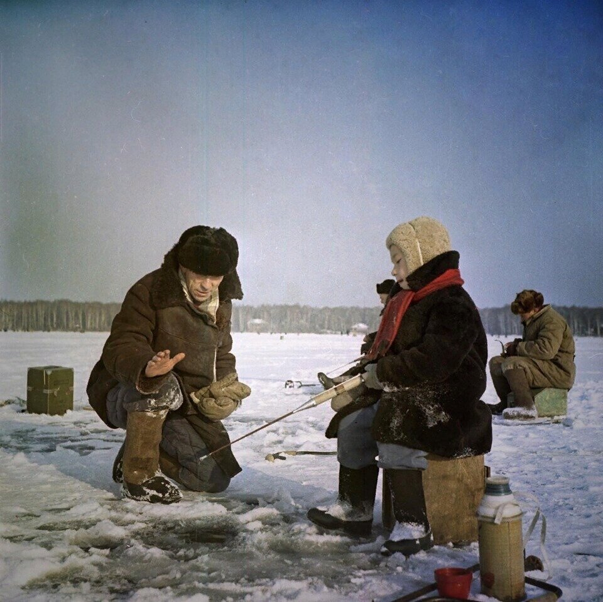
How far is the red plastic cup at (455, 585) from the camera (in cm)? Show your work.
Edges: (434, 577), (472, 577)
True span ≈ 13.4 cm
Span in pixels = 472 - 434 = 38 px
Focal length ≈ 620 px
Distance from the camera = focal length · true span / span in pixels = 620 · 13.4 / 38 = 218.6 cm
